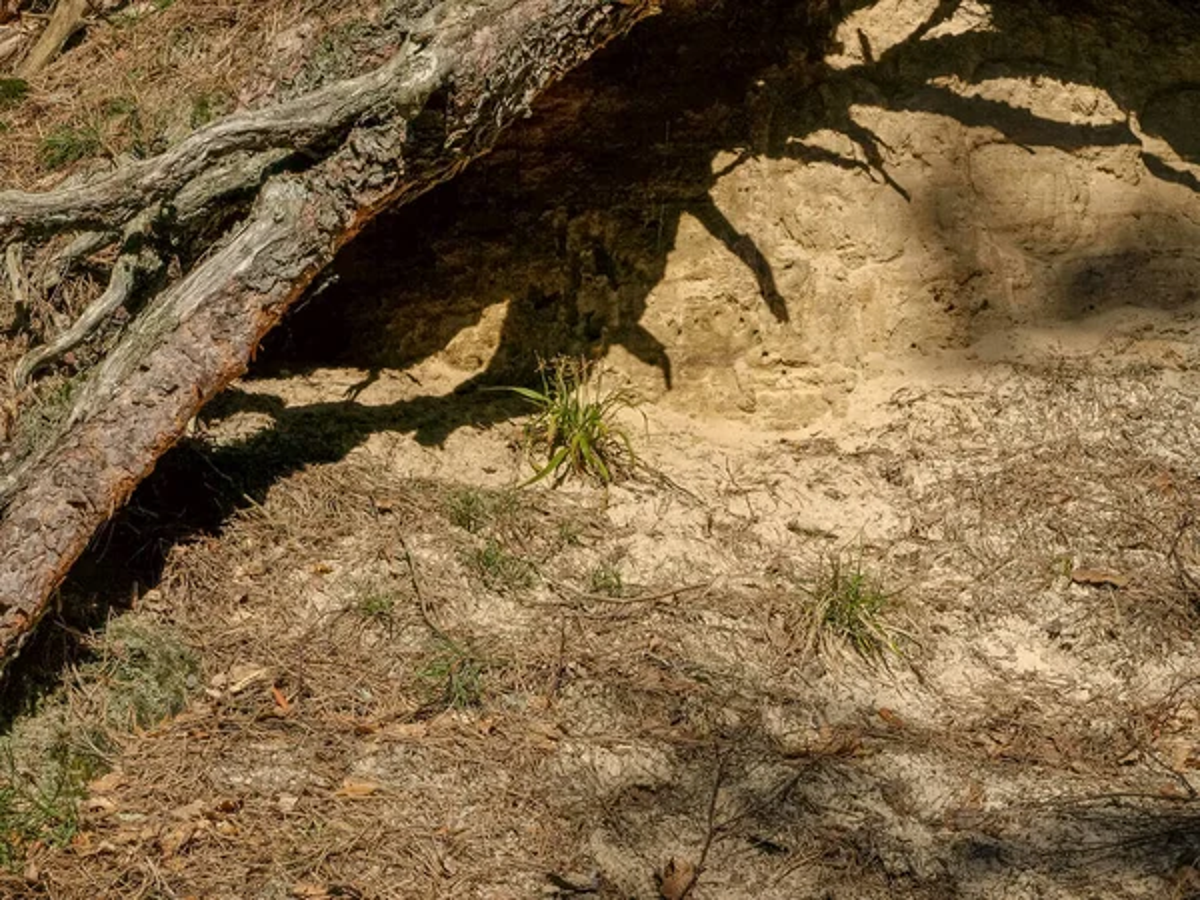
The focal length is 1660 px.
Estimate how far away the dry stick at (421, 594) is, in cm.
551.0
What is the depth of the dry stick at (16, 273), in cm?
584.0
